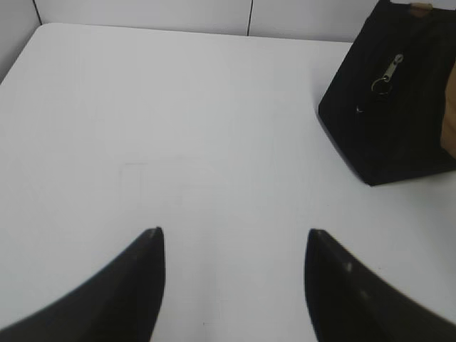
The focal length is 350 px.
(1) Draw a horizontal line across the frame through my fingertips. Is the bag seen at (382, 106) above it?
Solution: yes
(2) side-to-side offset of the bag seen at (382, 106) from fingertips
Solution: right by 17.2 centimetres
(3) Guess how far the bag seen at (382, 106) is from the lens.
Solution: ~40.7 centimetres
